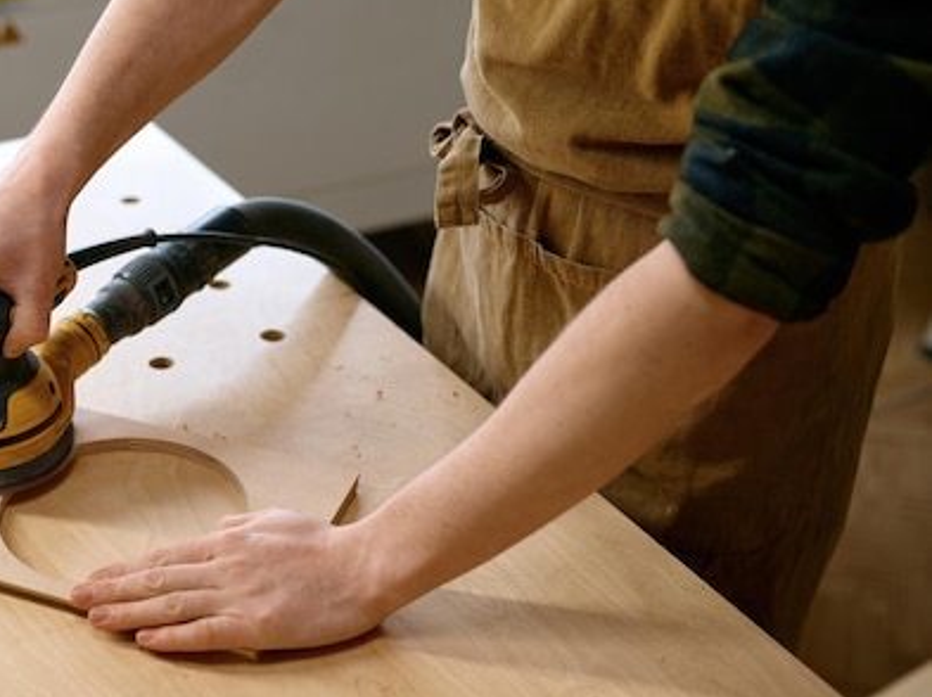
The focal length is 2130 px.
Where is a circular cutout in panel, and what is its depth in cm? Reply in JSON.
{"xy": [117, 506], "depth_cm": 146.7}
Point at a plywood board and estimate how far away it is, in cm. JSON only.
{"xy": [110, 503], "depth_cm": 146.9}
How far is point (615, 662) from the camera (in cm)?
130.3
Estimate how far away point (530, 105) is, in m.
1.429
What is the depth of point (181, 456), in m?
1.507
